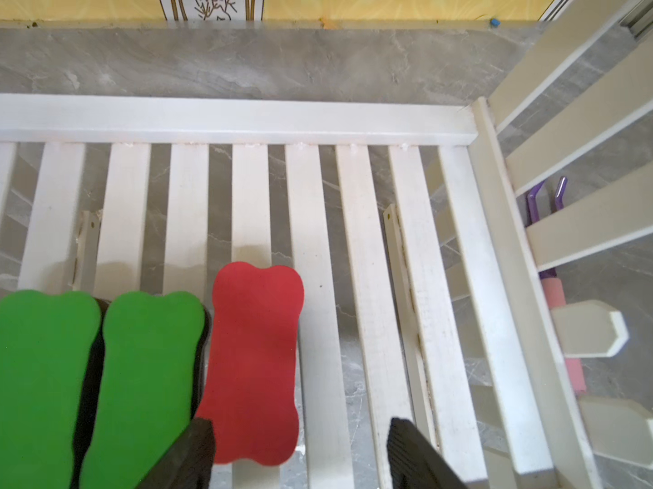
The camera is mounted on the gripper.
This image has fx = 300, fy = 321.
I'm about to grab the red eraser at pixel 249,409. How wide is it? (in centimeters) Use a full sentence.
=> A grasp on the red eraser at pixel 249,409 requires a jaw opening of about 3.3 cm.
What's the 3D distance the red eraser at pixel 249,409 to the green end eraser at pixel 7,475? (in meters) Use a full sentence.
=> In the real scene, the red eraser at pixel 249,409 and the green end eraser at pixel 7,475 are separated by 0.078 m, point to point.
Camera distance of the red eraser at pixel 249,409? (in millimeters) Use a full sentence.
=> The camera is separated from the red eraser at pixel 249,409 by 112 mm.
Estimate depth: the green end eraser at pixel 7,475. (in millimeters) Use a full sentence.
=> The green end eraser at pixel 7,475 has a depth from the camera of 98 mm.
